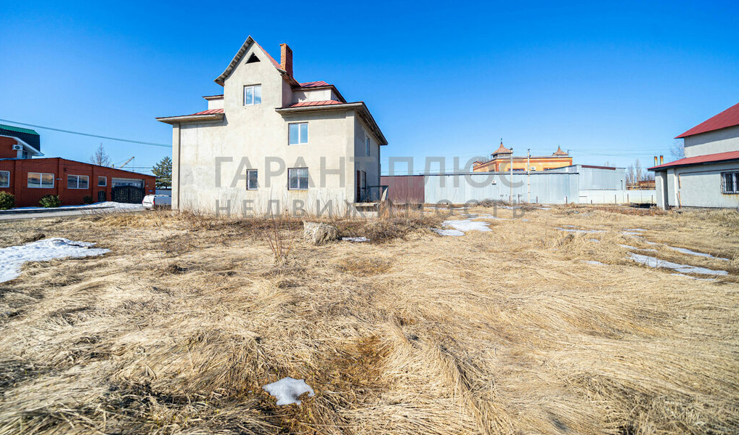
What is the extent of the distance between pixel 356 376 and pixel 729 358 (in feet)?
9.68

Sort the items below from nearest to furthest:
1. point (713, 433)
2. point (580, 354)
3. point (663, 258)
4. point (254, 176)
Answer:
point (713, 433) < point (580, 354) < point (663, 258) < point (254, 176)

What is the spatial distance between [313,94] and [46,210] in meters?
21.6

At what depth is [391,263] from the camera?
216 inches

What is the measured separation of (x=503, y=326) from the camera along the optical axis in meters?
2.88

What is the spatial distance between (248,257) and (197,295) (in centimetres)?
234

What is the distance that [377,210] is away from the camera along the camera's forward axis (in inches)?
506

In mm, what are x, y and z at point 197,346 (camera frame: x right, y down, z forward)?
(-1463, 1098, 2355)

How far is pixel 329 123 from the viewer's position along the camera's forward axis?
13295 mm

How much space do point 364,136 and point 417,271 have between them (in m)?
12.2

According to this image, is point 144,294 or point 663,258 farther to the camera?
point 663,258

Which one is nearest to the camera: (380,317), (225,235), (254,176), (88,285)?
(380,317)

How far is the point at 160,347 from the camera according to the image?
2338 mm

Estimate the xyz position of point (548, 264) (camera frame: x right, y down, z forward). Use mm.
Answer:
(3306, 870, 5090)

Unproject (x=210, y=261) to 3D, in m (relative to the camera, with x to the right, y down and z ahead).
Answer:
(-3.22, 0.89, 5.63)

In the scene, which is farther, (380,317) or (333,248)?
(333,248)

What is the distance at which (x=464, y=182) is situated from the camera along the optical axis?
29964mm

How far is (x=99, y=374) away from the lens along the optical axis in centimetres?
199

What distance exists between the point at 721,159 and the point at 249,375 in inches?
969

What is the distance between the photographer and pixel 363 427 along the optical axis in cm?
159

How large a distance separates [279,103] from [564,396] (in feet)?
48.7

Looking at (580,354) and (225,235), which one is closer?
(580,354)

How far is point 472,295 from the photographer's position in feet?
11.9
